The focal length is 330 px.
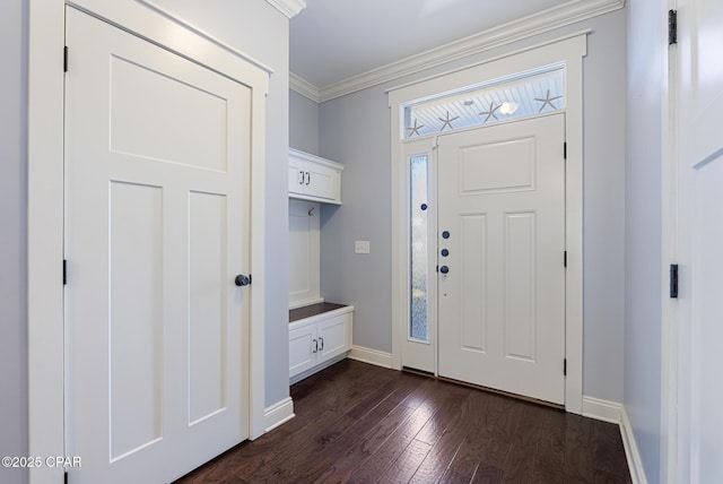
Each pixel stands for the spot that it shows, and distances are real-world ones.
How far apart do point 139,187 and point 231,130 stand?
574mm

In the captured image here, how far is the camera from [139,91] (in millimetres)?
1453

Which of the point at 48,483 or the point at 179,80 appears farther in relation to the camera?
the point at 179,80

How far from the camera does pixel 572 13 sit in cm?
217

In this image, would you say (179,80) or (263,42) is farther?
(263,42)

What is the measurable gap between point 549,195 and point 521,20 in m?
1.25

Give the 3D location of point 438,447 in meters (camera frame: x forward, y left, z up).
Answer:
(1.82, -0.43, -1.14)

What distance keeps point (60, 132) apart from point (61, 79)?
0.65 feet

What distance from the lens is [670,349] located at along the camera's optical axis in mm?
1021

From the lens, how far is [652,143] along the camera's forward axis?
1.30 meters

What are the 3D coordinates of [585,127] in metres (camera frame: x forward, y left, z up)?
(2.16, -1.48, 0.76)

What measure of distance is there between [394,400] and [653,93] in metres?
2.22

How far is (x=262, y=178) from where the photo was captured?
1951 millimetres

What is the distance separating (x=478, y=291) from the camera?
2.56 meters

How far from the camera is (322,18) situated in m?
2.33

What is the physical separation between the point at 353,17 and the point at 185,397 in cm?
258

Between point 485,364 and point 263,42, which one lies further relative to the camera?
point 485,364

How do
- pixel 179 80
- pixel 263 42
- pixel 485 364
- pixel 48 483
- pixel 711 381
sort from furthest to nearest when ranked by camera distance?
pixel 485 364 → pixel 263 42 → pixel 179 80 → pixel 48 483 → pixel 711 381

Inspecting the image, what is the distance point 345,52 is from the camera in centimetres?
272

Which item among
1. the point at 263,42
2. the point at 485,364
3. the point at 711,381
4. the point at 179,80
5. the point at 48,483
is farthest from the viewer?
the point at 485,364

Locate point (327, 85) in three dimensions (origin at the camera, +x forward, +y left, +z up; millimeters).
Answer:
(3297, 346, 1573)

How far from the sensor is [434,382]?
2.66 m

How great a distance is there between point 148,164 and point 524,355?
261 cm
